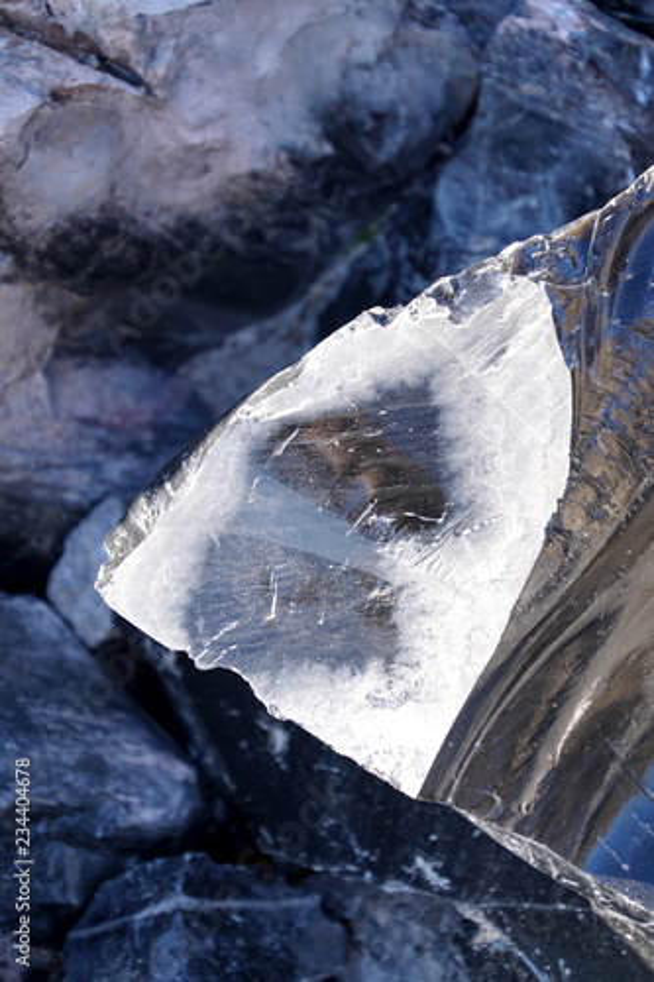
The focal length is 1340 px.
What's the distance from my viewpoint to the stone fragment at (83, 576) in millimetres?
722 mm.
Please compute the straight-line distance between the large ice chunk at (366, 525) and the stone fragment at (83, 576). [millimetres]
215 mm.
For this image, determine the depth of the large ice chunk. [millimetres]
569 mm.
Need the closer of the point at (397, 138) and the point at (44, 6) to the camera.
The point at (44, 6).
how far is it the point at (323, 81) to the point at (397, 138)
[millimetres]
55 mm.
